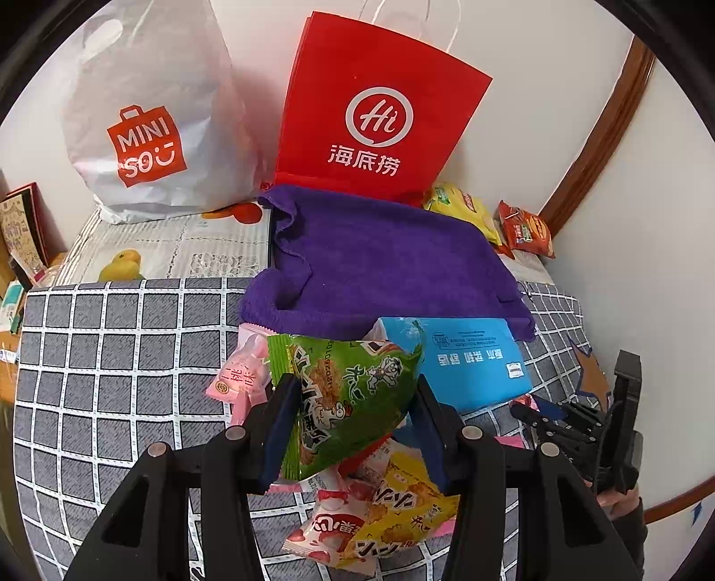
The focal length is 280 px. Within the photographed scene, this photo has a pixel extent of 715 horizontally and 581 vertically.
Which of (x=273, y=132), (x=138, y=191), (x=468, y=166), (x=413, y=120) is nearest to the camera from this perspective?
(x=138, y=191)

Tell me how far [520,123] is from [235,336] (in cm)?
61.7

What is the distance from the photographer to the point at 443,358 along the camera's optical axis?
0.666 ft

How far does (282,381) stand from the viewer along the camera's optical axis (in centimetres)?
9.8

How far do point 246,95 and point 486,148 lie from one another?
0.448 metres

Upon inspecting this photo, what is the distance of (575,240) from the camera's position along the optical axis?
52.6cm

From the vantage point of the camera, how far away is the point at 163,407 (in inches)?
6.58

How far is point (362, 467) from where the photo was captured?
0.179 metres

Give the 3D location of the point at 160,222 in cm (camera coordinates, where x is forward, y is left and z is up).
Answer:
(27.5, 24.4, 11.2)

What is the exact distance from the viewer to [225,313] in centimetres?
22.7

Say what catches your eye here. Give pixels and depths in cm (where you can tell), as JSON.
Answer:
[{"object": "pink-white packet", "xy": [330, 518], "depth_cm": 14.5}, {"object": "white Miniso bag", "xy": [148, 116]}, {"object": "purple towel", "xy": [384, 264], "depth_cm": 33.1}, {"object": "checked grey cloth", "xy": [111, 357]}, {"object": "yellow packet", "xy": [397, 513], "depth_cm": 12.7}, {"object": "green snack packet", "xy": [349, 397], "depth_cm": 9.7}]

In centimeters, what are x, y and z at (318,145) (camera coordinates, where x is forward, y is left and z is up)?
(29.3, 4.1, 20.3)

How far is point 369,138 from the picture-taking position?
293 millimetres

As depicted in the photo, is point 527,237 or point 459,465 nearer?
point 459,465

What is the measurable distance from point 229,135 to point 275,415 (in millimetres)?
294

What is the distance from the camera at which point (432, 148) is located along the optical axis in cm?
30.7

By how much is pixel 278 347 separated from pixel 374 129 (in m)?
0.294

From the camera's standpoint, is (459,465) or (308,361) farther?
(308,361)
